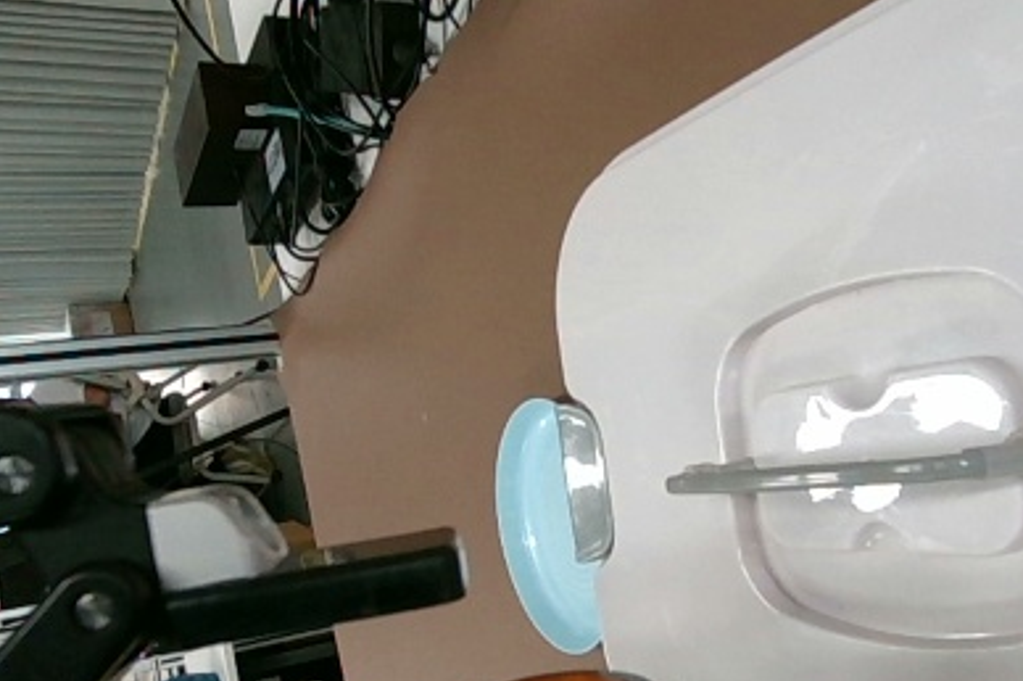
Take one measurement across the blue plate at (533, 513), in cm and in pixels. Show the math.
Actual span ≈ 17.8 cm
Opposite edges: (513, 416), (576, 653)
Apparent span = sqrt((576 - 513)^2 + (653 - 416)^2) = 245 px
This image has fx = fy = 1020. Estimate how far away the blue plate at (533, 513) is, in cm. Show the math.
Distance from the camera = focal length * actual span / apparent span = 1020 * 17.8 / 245 = 74.1 cm
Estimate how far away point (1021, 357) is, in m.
0.24
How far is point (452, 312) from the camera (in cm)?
88.5
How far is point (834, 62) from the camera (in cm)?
27.0
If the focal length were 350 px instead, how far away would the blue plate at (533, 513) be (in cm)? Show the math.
Distance from the camera = focal length * actual span / apparent span = 350 * 17.8 / 245 = 25.4 cm
